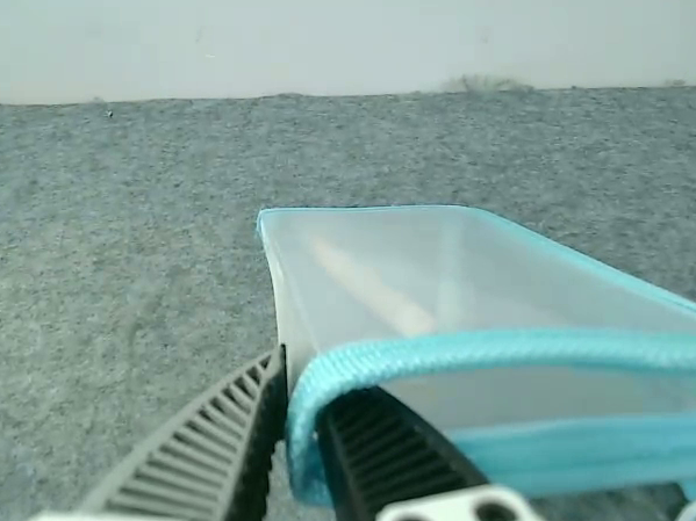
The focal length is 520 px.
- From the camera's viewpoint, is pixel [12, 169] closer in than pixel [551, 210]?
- No.
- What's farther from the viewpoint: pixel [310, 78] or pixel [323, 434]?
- Pixel [310, 78].
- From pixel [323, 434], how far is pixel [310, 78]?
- 39.0cm.
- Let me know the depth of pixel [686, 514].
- 18.3cm.
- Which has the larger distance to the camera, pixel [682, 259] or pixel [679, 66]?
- Pixel [679, 66].
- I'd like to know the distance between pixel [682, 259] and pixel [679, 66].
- 21.6cm.
